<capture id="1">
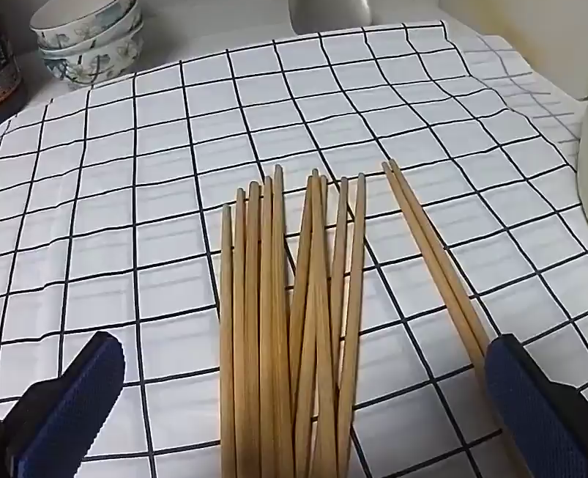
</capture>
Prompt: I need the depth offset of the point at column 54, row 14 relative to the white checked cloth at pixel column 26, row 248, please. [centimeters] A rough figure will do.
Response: 10 cm

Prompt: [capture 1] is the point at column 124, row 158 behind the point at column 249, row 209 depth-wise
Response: yes

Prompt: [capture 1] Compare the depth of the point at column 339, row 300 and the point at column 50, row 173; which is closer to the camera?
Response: the point at column 339, row 300

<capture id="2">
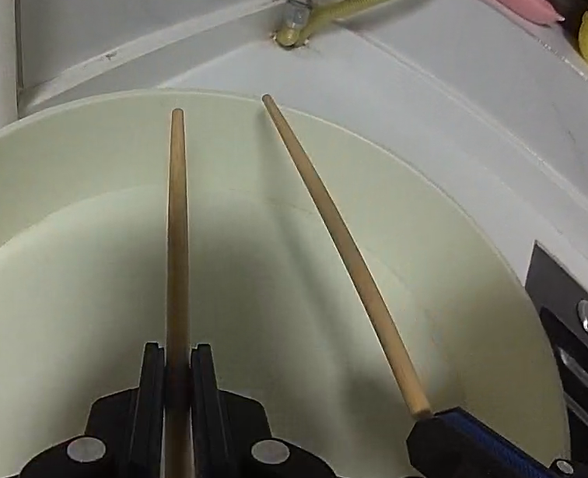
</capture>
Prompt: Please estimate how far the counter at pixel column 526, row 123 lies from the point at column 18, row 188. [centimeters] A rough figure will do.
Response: 43 cm

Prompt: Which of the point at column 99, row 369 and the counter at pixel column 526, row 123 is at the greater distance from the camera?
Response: the counter at pixel column 526, row 123

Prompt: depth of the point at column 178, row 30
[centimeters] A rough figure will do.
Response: 34 cm

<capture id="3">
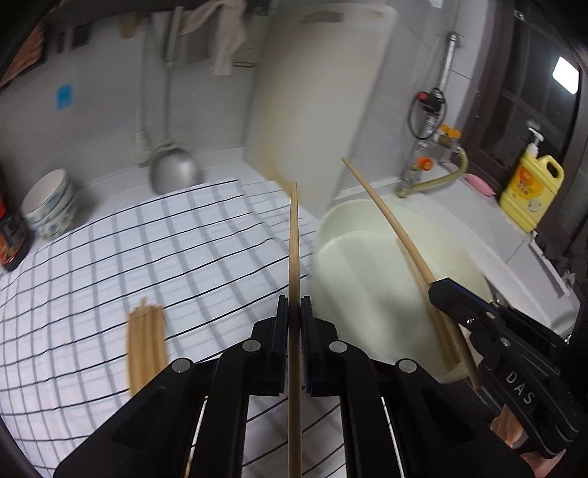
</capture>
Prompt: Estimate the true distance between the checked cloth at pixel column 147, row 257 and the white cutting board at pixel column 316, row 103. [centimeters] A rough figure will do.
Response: 36 cm

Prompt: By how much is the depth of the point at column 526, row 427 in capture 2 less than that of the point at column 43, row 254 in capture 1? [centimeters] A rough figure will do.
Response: 8 cm

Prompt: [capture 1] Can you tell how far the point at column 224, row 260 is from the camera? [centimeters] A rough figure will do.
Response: 27 cm

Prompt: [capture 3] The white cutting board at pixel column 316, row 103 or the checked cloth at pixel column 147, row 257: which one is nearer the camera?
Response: the checked cloth

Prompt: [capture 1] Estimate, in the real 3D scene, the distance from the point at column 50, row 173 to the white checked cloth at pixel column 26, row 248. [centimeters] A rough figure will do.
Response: 9 cm

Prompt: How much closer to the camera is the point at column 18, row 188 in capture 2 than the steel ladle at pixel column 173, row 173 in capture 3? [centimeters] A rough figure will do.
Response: 16 cm

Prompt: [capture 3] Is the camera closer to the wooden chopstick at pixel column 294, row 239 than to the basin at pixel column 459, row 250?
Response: yes

